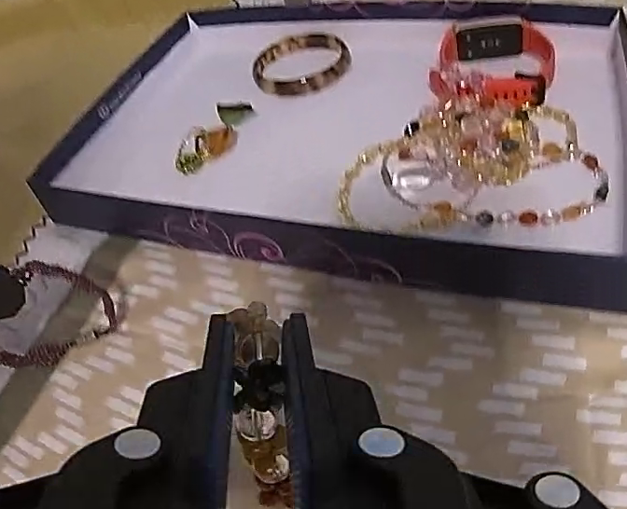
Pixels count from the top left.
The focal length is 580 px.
The depth of the spot at (257, 408) is one hundred twenty-one millimetres.
The spot at (278, 222) and the spot at (243, 474) sit about ninety-six millimetres from each other.
The spot at (50, 181) is at a depth of two hundred ninety-four millimetres.
From where the picture was taken, the spot at (543, 158) is about two hundred fifty millimetres away.
